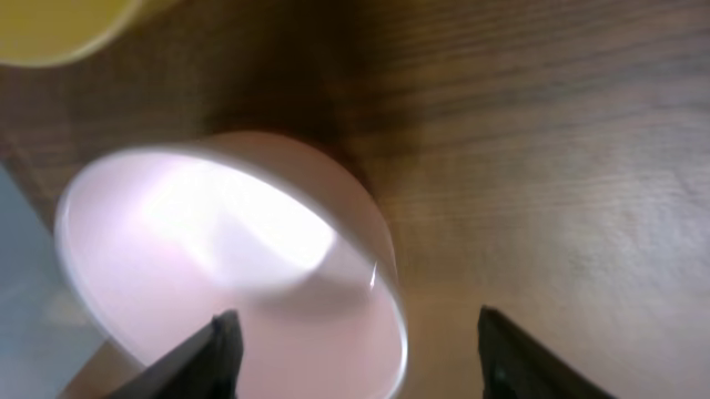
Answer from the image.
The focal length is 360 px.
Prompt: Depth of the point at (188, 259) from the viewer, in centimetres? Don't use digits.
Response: Sixteen centimetres.

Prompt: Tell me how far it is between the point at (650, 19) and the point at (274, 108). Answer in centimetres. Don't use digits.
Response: Eleven centimetres.

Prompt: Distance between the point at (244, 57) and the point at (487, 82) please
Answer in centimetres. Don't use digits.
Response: Eight centimetres.

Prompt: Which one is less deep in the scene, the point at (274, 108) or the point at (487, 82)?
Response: The point at (487, 82).

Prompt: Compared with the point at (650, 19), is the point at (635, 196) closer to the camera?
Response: No.

